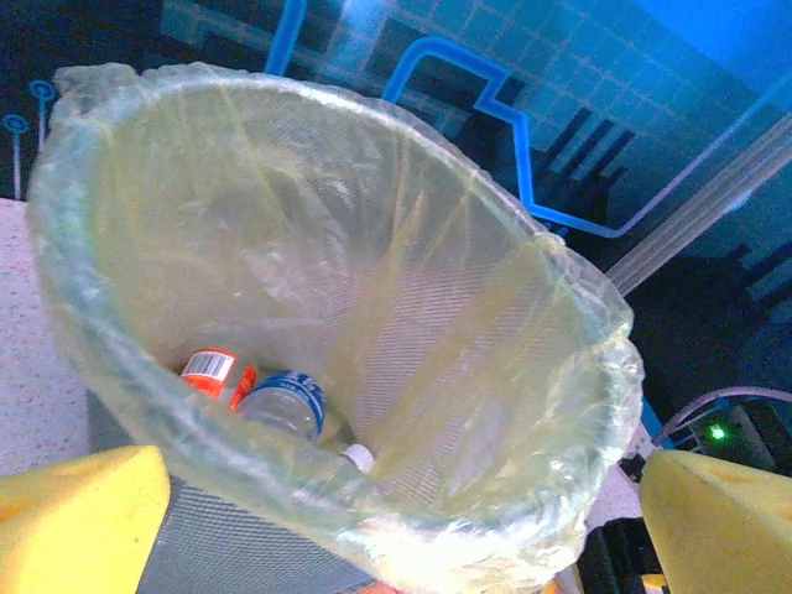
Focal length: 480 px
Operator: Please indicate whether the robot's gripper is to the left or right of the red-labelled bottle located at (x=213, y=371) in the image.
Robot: Right.
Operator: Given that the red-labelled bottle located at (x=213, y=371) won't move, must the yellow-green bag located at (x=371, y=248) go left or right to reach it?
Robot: Left.
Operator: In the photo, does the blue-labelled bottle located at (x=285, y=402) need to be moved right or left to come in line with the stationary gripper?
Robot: Right.
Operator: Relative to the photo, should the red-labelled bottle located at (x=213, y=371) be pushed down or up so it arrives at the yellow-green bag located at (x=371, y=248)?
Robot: Up.
